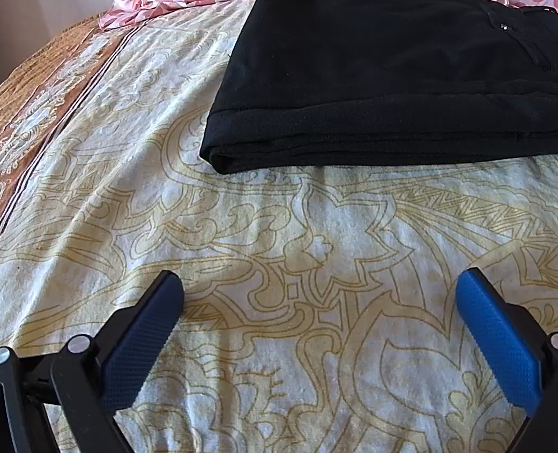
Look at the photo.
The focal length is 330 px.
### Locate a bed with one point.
x=268, y=262

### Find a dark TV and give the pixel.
There isn't a dark TV in this view.

